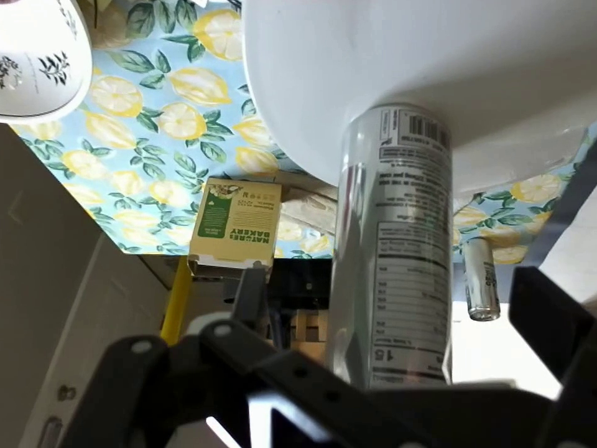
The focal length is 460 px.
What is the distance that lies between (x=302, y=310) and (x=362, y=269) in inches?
35.59

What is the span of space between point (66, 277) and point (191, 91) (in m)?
1.701

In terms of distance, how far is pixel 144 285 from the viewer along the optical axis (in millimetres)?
2770

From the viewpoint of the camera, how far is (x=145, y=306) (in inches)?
111.10

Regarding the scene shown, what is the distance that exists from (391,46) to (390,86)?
21 millimetres

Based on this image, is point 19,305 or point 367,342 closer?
point 367,342

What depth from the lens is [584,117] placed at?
0.739 feet

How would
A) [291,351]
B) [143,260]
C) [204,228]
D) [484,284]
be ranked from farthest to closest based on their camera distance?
1. [143,260]
2. [484,284]
3. [204,228]
4. [291,351]

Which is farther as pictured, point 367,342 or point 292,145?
point 292,145

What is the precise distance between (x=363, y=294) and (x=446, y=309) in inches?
1.31

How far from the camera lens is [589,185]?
1.689 metres

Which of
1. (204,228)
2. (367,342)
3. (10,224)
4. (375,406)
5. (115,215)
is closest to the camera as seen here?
(375,406)

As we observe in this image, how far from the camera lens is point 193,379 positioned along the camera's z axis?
0.112 metres

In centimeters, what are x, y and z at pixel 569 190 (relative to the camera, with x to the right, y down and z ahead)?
(103.0, -12.9, 172.0)

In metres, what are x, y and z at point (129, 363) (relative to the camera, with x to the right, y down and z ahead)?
(-0.037, 0.031, 0.101)

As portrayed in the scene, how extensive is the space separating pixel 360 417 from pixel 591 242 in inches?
90.27

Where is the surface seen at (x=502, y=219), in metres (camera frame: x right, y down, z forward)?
(0.362, -0.007, 0.802)

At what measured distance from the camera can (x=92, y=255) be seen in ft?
7.228

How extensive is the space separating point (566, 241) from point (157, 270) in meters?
2.291

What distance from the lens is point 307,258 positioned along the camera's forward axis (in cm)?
99.9

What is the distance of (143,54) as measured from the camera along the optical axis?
0.587 metres

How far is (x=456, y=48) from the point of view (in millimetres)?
191
